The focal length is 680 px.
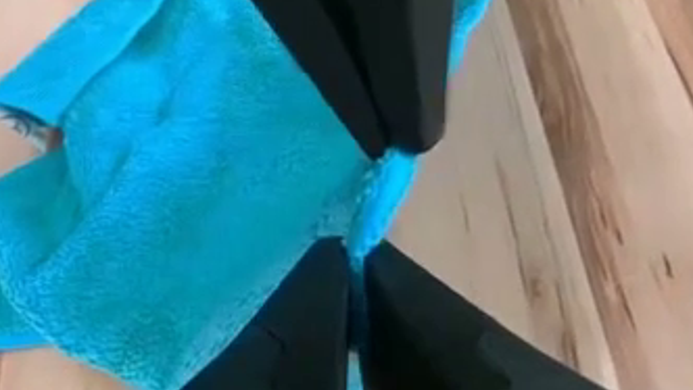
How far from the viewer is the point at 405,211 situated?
0.759 ft

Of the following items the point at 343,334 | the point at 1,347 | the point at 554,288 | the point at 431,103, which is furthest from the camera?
the point at 1,347

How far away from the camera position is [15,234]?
0.256 m

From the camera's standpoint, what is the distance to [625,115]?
221 millimetres

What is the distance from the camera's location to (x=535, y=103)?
233mm

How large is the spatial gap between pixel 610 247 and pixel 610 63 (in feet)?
0.211

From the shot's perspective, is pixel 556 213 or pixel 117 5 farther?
pixel 117 5

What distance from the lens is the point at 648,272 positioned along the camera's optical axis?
201mm

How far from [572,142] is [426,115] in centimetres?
12.6

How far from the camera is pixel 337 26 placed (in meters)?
0.106

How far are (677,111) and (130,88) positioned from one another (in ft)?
0.670

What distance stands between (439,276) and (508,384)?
157mm

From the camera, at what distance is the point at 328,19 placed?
0.106 metres

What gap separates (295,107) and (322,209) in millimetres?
44

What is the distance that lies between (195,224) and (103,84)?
0.266 ft

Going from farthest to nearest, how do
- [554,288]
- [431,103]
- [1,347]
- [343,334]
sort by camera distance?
[1,347] > [554,288] > [431,103] > [343,334]

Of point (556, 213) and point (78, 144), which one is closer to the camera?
point (556, 213)

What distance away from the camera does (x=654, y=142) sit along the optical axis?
0.705 feet

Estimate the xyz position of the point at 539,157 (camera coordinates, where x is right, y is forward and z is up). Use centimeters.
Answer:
(6.2, 22.4, 1.3)

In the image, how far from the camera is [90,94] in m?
0.274

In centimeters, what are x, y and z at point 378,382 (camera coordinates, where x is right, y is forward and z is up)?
(0.4, 8.7, -2.4)

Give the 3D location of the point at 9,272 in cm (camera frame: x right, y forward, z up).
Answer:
(-12.6, 24.4, -2.9)

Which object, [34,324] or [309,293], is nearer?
[309,293]
